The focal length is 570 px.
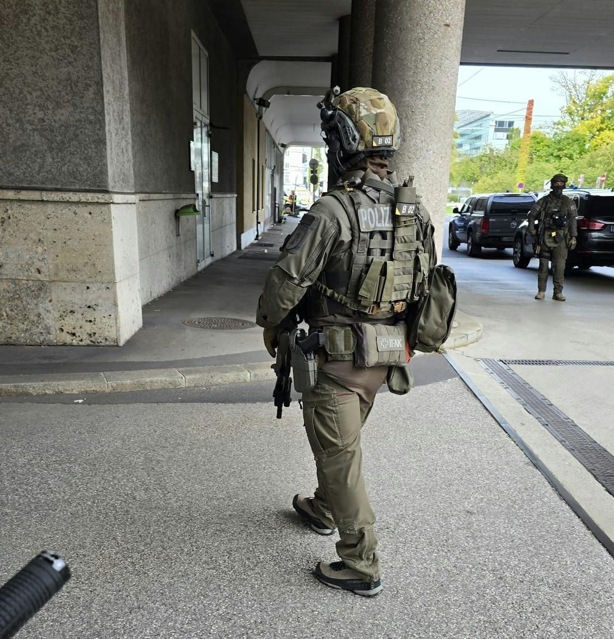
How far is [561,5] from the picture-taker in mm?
12422

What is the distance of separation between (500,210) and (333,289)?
17.2m

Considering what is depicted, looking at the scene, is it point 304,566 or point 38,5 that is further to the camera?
point 38,5

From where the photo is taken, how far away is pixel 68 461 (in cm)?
378

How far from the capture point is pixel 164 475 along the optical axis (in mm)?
3631

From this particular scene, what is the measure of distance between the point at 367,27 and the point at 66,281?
7.18m

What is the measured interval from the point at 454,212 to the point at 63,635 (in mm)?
20562

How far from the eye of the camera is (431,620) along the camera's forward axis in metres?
2.45

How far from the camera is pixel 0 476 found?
357 cm

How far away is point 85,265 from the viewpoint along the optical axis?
589 cm

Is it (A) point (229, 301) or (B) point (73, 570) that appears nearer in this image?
(B) point (73, 570)

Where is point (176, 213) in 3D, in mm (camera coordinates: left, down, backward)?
(2284, -1854, -9984)

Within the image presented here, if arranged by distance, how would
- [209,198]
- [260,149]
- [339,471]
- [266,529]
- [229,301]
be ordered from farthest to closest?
[260,149], [209,198], [229,301], [266,529], [339,471]

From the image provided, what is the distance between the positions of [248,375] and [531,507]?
9.57 feet

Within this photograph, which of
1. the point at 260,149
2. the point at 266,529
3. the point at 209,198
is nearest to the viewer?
the point at 266,529

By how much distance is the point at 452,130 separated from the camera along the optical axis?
730 centimetres

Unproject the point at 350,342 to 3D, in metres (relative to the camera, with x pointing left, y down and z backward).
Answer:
(-0.19, 0.10, -2.54)

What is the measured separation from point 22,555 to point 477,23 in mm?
15053

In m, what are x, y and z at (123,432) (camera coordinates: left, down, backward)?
(1.38, 0.84, -4.27)

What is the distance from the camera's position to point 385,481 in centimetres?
368

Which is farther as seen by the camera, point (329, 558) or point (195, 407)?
point (195, 407)

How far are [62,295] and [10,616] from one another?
5.64 m

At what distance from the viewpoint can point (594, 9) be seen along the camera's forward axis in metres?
12.5
